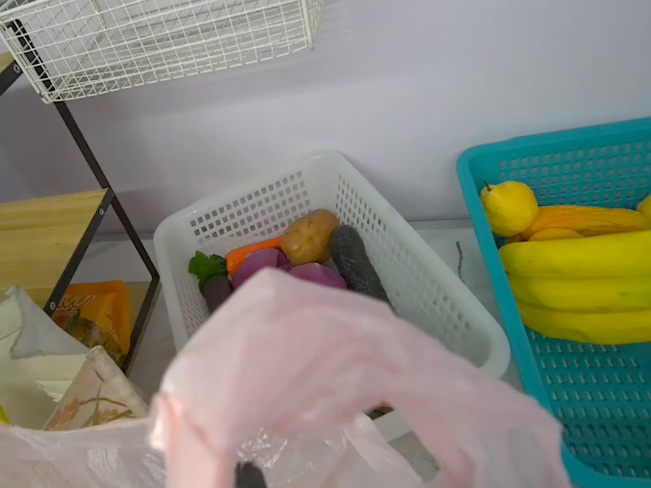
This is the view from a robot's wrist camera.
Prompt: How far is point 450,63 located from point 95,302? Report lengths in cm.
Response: 48.3

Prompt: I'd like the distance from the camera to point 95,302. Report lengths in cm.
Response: 50.1

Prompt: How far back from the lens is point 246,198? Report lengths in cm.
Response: 58.1

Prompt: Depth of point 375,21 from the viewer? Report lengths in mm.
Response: 484

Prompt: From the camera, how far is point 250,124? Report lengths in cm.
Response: 57.7

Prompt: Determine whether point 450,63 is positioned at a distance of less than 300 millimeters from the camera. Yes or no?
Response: No

